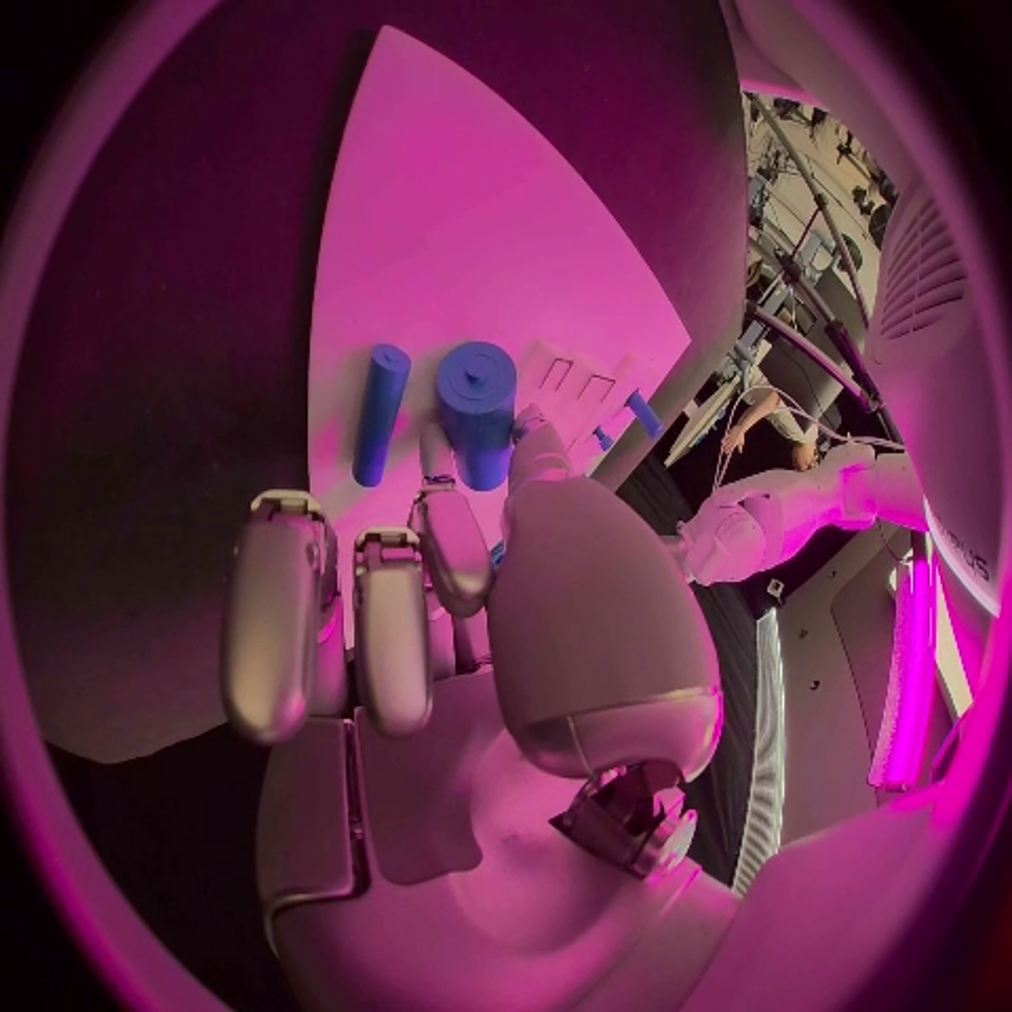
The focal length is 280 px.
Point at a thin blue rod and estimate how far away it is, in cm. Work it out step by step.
Location: (380, 412)
Opposite edges: (368, 485), (393, 346)
Span in pixels = sqrt((393 - 368)^2 + (485 - 346)^2) = 141 px
Physical span ≈ 4.8 cm
Depth = focal length * physical span / span in pixels = 280 * 4.8 / 141 = 9.5 cm
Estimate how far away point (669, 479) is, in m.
2.13
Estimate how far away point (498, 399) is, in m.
0.11
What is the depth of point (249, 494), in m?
0.10
